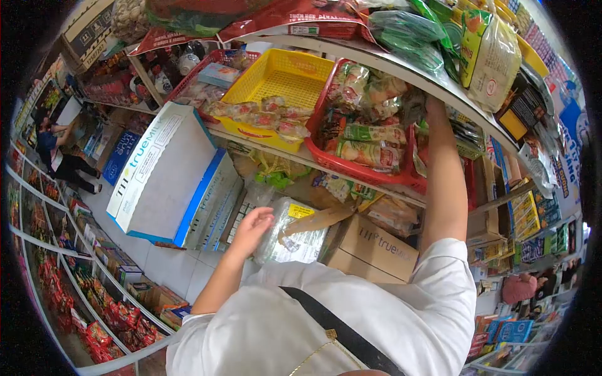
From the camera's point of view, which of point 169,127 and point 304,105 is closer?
point 169,127

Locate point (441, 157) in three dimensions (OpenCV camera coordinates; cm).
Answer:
(25.1, -3.8, 28.1)

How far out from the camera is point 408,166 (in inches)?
18.13

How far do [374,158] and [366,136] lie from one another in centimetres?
6.5

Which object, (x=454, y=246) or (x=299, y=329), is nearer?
(x=299, y=329)

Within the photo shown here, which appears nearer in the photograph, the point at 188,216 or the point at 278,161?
the point at 188,216

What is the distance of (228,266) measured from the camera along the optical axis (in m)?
0.352

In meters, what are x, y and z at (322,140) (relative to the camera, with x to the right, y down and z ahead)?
(0.055, -0.108, 0.528)

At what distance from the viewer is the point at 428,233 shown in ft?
0.924

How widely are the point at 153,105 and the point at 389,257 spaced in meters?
1.231

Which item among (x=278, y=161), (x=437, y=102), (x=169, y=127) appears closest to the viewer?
(x=437, y=102)

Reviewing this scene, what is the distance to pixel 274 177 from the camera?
31.70 inches

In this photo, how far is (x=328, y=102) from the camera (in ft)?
1.798

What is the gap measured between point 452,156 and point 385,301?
274 millimetres

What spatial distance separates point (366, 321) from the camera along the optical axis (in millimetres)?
175

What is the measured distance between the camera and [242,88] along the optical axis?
1.975ft

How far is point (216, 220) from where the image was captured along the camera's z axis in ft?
2.693

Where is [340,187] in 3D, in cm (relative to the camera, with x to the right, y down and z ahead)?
(17.3, 4.1, 86.1)

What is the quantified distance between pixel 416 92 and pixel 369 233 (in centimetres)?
60.2

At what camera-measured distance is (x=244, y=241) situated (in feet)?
1.209

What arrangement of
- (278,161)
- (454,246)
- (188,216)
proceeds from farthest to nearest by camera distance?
(278,161) > (188,216) > (454,246)

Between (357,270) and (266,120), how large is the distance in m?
0.638

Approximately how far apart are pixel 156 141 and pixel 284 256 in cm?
57.6
